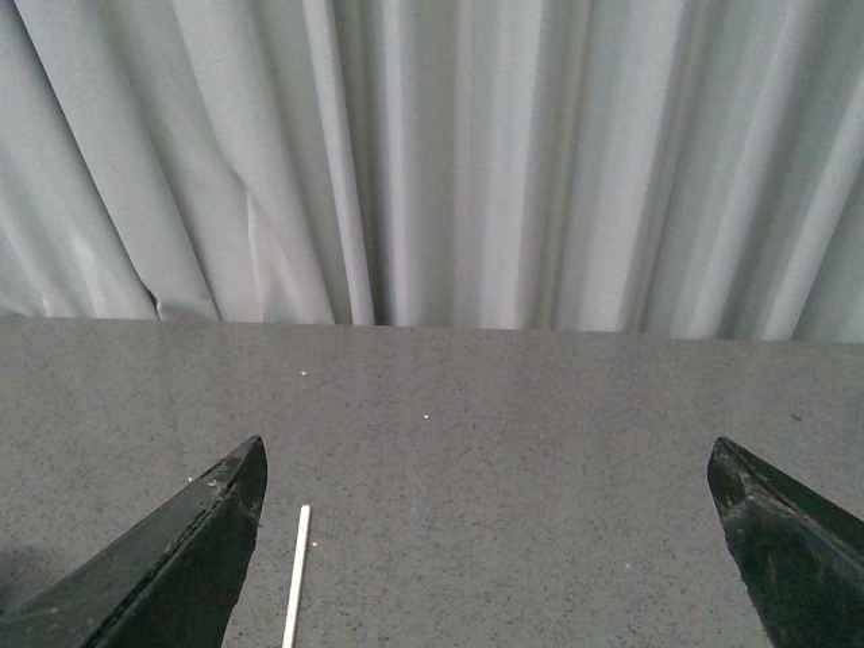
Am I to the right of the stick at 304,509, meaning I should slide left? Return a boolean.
True

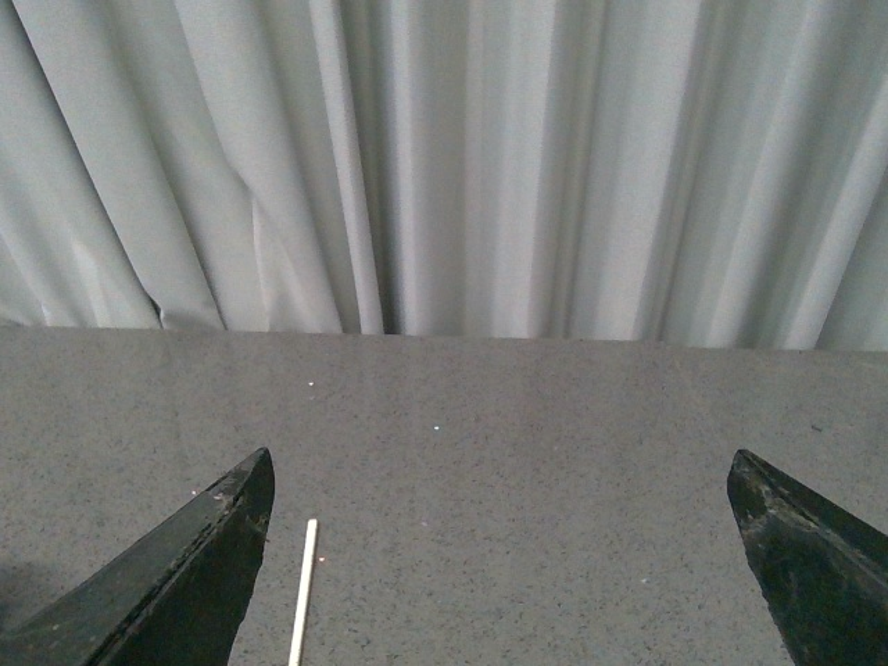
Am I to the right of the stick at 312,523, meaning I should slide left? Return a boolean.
True

